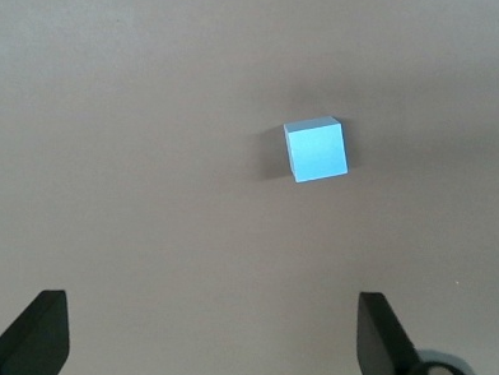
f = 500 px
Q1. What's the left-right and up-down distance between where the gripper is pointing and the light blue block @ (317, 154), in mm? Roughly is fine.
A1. 94 mm right, 4 mm up

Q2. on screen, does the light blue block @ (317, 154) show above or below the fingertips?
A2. Above

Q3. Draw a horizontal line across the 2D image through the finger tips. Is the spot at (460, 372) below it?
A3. Yes

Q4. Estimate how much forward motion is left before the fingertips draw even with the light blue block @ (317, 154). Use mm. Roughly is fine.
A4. Approx. 400 mm

